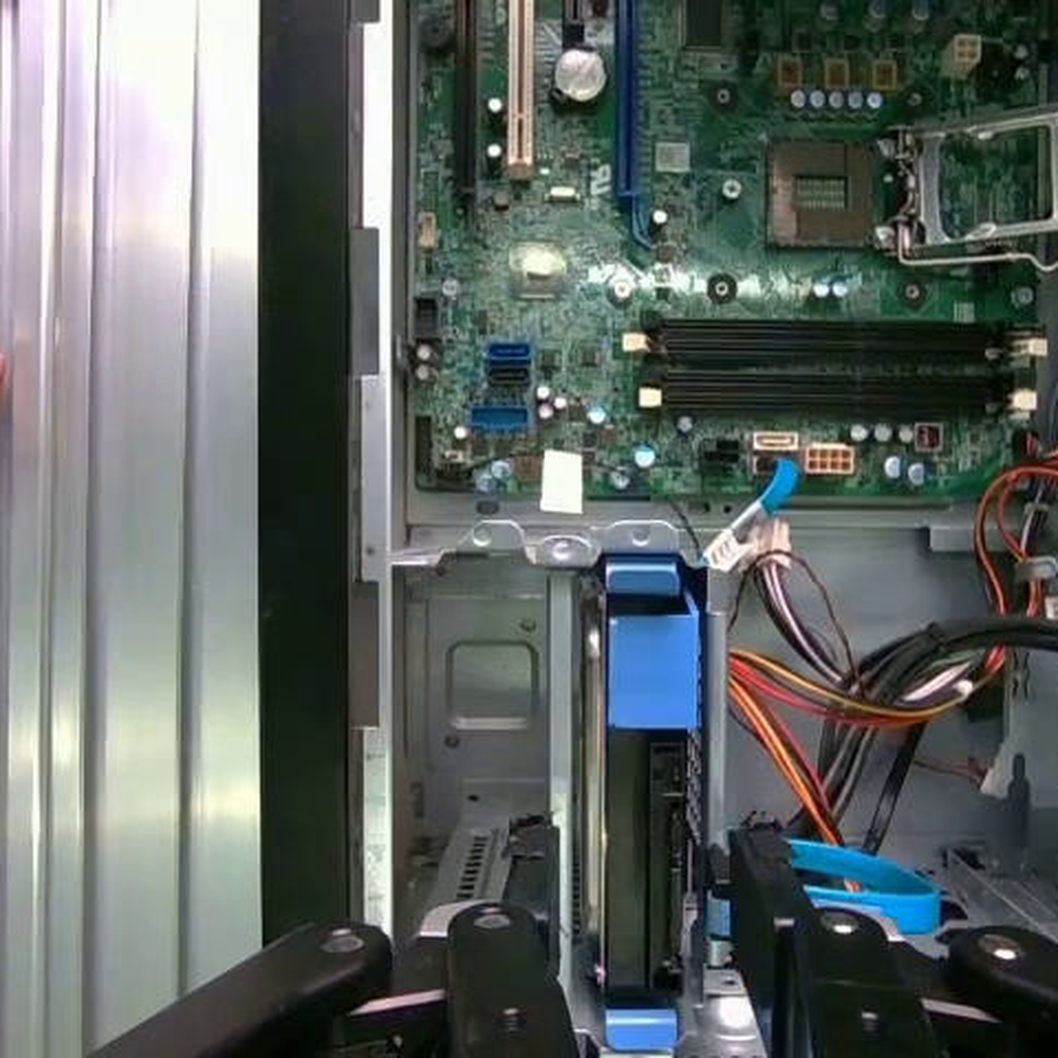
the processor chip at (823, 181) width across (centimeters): 4
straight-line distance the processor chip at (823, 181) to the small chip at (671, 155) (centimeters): 6
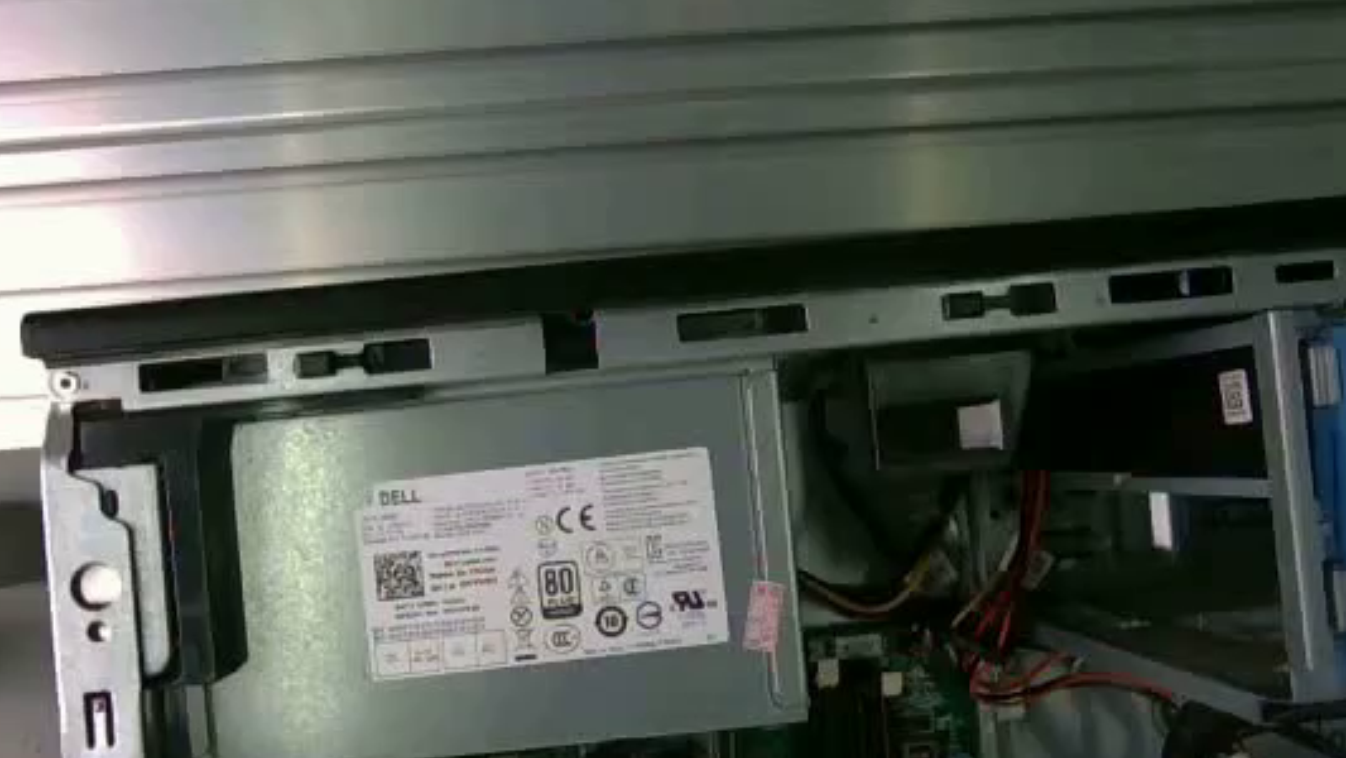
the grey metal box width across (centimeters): 8
